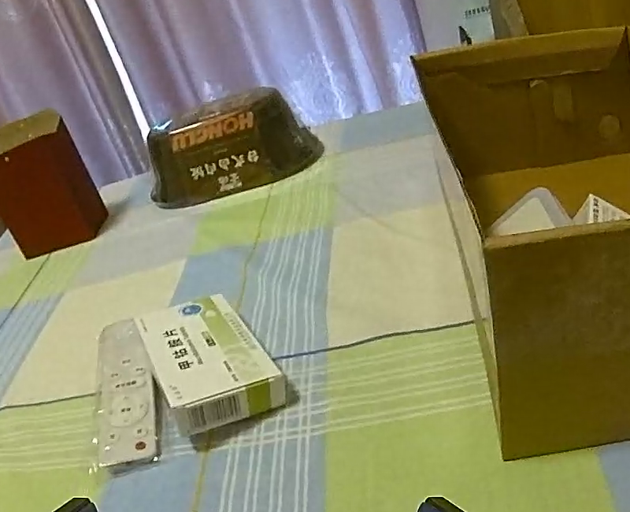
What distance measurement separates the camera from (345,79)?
1568mm

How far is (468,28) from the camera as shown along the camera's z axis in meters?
0.583

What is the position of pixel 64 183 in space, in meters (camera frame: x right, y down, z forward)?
(-0.285, -0.091, 0.637)

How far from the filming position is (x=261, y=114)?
643 millimetres

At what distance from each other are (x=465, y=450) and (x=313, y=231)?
0.947 feet

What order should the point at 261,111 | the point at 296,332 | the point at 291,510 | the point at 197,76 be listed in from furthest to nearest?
the point at 197,76, the point at 261,111, the point at 296,332, the point at 291,510

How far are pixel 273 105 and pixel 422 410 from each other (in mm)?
431

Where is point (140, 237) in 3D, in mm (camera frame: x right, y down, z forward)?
(-193, -24, 640)

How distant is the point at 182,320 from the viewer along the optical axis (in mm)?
412

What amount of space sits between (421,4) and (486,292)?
1296mm

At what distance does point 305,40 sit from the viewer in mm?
1516

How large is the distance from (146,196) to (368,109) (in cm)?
99.4

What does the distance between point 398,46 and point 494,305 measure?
4.597 feet

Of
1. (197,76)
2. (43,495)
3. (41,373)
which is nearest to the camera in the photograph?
(43,495)

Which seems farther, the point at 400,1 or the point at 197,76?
the point at 197,76

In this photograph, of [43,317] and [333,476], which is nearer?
[333,476]

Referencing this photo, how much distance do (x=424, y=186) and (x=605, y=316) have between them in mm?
344

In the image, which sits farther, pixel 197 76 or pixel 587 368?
pixel 197 76

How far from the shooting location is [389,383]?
35.3 centimetres

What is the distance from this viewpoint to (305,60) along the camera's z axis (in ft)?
5.074

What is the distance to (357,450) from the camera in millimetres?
313

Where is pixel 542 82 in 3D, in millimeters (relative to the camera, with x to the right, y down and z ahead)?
(204, -161, 487)

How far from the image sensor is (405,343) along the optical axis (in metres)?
0.380
